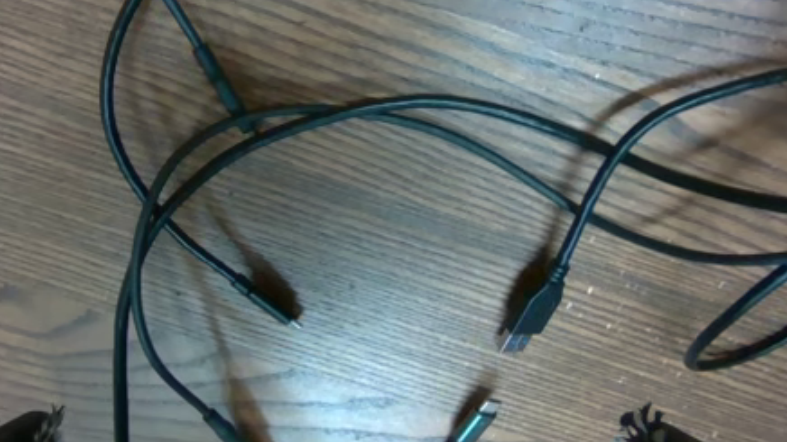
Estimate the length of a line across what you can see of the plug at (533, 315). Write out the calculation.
Actual size ≈ 4.0 cm
Edges: (500, 350), (564, 284)
Size in the image = √((564 - 500)² + (350 - 284)²) = 92 px
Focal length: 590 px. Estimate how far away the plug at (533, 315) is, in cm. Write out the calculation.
Distance from the camera = focal length · actual size / size in the image = 590 · 4.0 / 92 = 25.7 cm
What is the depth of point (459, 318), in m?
0.26
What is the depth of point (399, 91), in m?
0.22
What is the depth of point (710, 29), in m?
0.21
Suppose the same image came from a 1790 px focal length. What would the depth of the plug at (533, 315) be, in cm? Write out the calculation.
Distance from the camera = focal length · actual size / size in the image = 1790 · 4.0 / 92 = 77.8 cm
